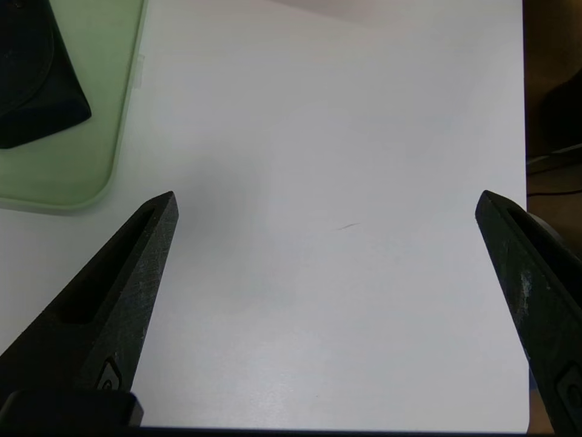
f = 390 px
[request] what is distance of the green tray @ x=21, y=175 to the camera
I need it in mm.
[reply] 292 millimeters.
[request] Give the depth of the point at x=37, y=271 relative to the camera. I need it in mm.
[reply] 285 millimeters.
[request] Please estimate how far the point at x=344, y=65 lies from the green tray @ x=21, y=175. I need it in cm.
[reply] 29.5 centimeters.
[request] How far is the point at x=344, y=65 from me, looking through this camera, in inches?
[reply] 15.2 inches.
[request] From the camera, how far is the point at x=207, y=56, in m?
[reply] 0.349 meters.
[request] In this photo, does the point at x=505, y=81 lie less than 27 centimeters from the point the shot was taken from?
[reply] No.
